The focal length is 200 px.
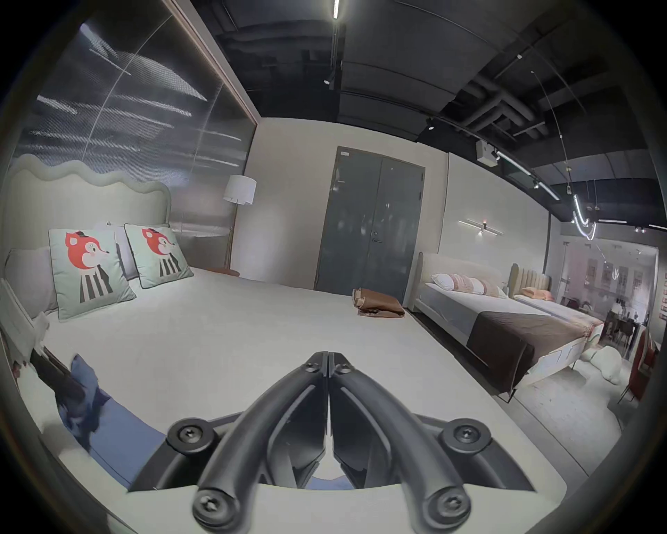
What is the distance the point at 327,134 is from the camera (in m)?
2.634

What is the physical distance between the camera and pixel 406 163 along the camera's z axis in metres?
2.732

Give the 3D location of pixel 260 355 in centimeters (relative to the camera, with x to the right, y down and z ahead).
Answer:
(-21.5, 25.8, 52.2)

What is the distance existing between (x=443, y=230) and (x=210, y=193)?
11.221 feet

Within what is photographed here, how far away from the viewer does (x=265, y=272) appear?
9.522ft

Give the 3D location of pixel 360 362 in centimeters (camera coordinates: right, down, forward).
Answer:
(8.6, 30.1, 58.3)

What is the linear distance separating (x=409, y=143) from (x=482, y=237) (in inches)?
82.75

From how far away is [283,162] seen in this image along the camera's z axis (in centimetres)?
268.7

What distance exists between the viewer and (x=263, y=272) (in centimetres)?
290.2

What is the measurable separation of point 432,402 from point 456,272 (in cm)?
290.0

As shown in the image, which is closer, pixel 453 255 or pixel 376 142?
pixel 376 142

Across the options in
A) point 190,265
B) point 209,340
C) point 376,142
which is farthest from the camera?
point 376,142

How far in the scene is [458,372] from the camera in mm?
548

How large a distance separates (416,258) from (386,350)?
8.461ft

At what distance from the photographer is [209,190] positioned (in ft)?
6.349

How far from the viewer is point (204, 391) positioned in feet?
1.059

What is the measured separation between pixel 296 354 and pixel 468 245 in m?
3.473

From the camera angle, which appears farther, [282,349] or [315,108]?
[315,108]

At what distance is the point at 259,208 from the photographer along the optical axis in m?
2.766

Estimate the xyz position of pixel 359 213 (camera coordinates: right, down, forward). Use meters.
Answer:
(0.382, -0.809, 2.846)

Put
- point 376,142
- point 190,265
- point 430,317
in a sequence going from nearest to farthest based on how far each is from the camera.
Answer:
point 190,265, point 430,317, point 376,142

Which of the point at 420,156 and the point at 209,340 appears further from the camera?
the point at 420,156

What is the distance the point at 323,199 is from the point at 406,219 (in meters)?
1.312
